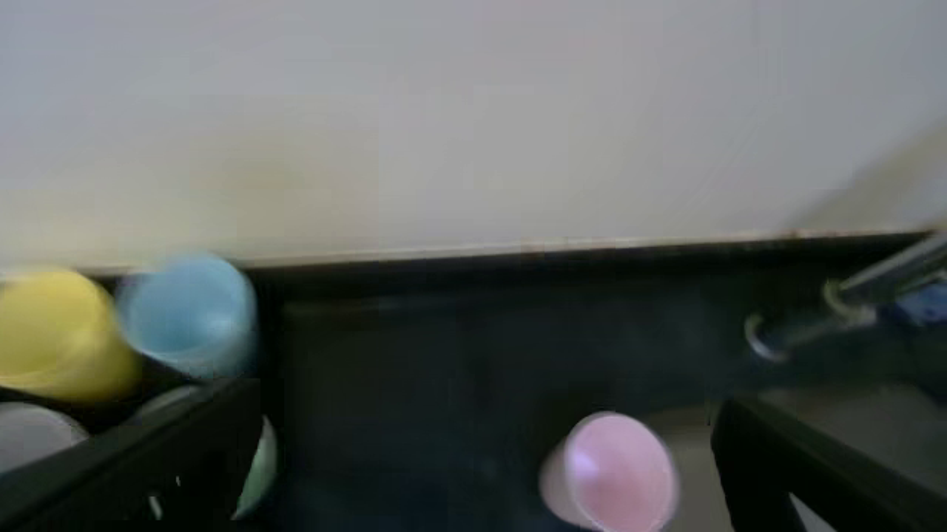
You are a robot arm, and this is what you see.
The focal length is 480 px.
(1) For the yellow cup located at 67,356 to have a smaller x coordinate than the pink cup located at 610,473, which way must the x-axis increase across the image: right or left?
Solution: right
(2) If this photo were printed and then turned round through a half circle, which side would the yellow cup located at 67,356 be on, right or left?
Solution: right
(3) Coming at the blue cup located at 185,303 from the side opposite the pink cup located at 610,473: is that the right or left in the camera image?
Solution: left
